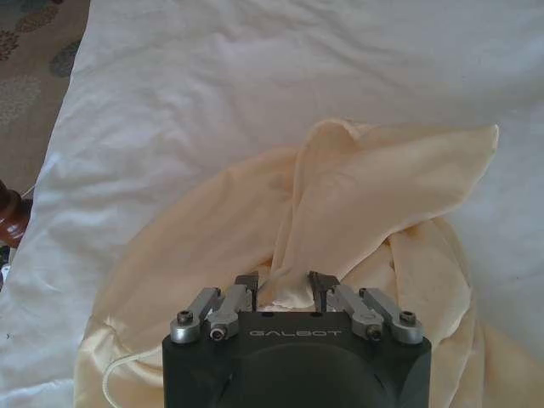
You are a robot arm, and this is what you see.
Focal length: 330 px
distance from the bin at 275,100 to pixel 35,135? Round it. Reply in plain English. I'd need a view that shows the bin, and this one doesn't.
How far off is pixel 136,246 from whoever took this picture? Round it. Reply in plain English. About 12 in.
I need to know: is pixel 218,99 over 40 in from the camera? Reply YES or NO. NO
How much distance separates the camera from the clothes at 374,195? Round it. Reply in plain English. Somewhere near 11 in.
